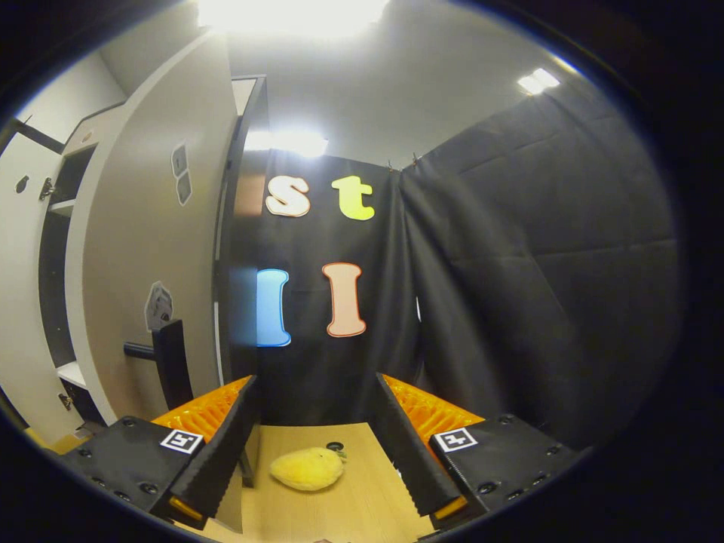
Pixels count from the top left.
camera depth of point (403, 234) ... 45 in
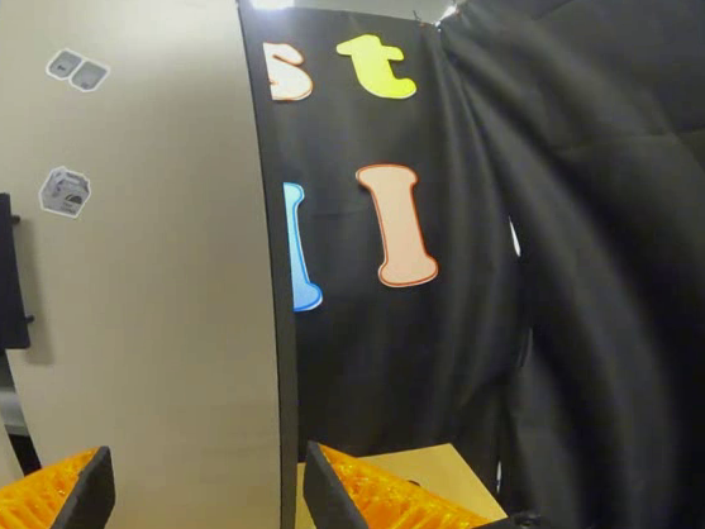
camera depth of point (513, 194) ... 40 in
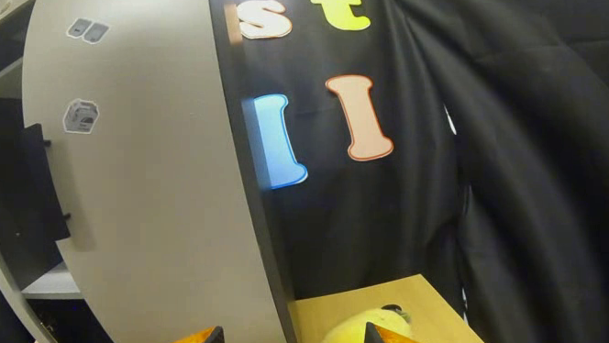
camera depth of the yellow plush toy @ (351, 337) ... 19 in
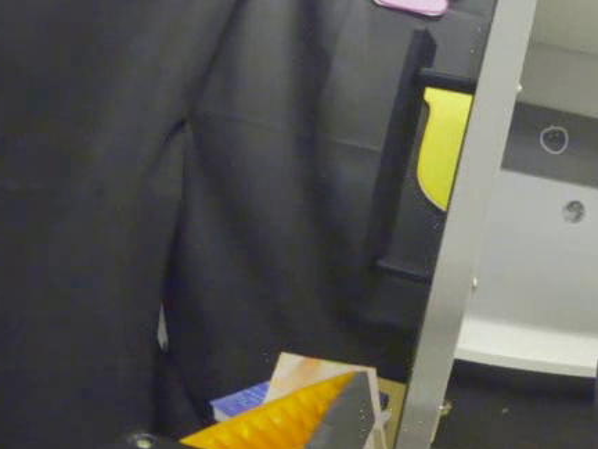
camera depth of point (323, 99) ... 43 in
